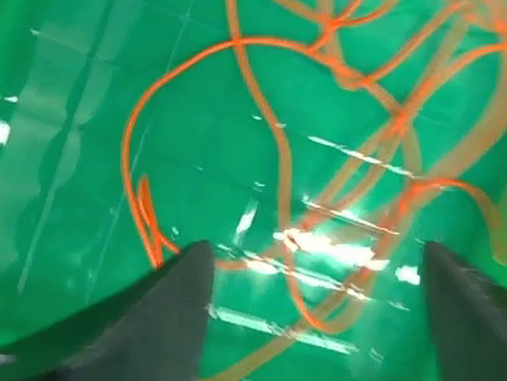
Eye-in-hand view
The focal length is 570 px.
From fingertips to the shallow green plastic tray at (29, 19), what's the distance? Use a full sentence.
The distance separating the shallow green plastic tray from the fingertips is 15.2cm.

